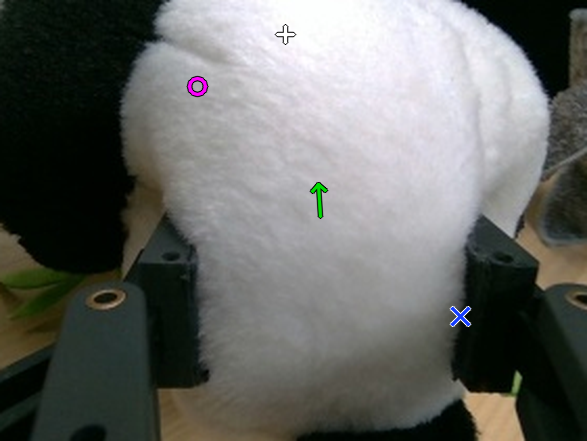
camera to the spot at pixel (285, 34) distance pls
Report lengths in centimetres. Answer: Approximately 7.2 cm.
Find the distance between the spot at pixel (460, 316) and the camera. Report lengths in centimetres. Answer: 8.1 cm from the camera.
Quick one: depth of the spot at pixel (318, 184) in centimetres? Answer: Its depth is about 7.1 cm.
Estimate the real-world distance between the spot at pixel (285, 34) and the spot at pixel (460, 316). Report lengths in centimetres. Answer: Around 5.6 cm.
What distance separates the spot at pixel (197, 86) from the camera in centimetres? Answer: Somewhere near 7.4 cm.
